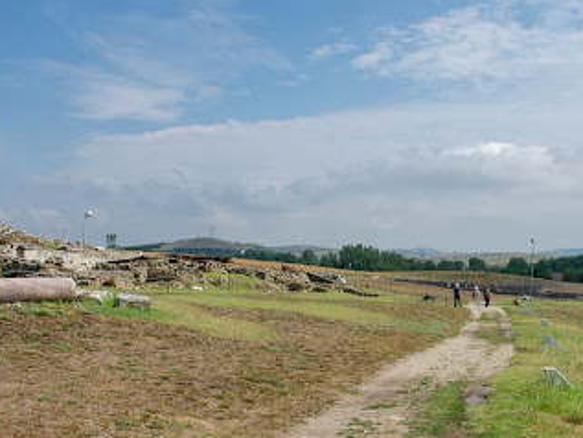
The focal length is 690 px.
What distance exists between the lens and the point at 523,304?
5667 centimetres

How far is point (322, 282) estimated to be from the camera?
2214 inches

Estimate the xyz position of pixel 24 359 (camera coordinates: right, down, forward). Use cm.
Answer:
(-559, 304, 1546)

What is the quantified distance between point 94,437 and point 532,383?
10.7m

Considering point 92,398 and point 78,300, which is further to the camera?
point 78,300

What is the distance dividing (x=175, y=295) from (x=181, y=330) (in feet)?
38.7

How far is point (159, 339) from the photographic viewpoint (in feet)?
65.2

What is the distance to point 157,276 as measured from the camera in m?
43.2

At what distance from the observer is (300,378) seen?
701 inches

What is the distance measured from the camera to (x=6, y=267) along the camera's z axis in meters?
33.0

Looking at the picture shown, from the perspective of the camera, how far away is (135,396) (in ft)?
45.5

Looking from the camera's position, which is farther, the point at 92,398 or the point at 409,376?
the point at 409,376

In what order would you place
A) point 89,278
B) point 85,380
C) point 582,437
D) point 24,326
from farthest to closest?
point 89,278 > point 24,326 > point 85,380 > point 582,437

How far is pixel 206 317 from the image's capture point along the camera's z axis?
82.6 feet

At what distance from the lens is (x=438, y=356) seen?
23.6 metres

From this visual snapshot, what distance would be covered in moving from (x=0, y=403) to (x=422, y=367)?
12.7m

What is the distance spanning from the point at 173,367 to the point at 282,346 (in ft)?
18.5

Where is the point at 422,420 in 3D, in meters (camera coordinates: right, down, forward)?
(2.72, 4.23, 13.97)

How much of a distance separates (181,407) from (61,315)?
24.3 feet

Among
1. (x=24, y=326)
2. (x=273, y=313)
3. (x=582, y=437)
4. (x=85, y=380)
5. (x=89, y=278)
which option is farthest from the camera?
(x=89, y=278)

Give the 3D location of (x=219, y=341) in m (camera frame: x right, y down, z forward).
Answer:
(-2.14, 3.76, 21.34)

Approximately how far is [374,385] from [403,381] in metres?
0.99

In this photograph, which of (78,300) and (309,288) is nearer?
(78,300)
